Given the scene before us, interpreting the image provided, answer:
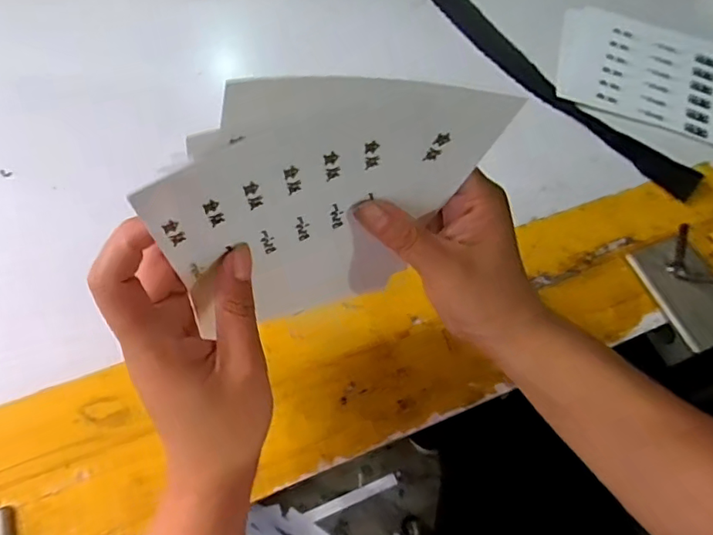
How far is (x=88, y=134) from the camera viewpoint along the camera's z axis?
439 mm

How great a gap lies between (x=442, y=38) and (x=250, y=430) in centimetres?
42.3

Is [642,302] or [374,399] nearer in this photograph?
[374,399]

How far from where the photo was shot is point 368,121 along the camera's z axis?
22.9 centimetres

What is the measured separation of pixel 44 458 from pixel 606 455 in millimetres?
332

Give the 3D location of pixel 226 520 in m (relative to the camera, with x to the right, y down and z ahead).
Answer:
(-0.061, 0.116, 0.252)

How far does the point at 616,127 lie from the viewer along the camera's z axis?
49.2 cm

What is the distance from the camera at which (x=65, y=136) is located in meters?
0.432

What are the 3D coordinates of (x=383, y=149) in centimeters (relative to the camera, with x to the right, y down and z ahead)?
(1.1, -5.4, 24.6)

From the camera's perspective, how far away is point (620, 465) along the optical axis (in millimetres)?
319

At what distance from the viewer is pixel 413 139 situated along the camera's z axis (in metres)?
0.247

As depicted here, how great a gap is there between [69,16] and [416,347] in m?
0.451

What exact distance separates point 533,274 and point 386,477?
2.357 ft

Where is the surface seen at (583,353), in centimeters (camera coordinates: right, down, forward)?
(11.8, 4.4, 30.3)

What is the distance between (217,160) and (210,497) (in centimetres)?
15.1

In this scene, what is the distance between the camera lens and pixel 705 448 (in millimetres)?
298

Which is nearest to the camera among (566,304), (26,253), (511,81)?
(26,253)

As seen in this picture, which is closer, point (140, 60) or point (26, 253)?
point (26, 253)

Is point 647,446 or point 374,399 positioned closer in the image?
point 647,446

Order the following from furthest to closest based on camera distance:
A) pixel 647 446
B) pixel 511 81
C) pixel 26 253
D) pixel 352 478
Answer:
1. pixel 352 478
2. pixel 511 81
3. pixel 26 253
4. pixel 647 446

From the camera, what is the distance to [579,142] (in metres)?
0.484

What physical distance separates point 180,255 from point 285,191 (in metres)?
0.057

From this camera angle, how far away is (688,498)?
30.5 centimetres
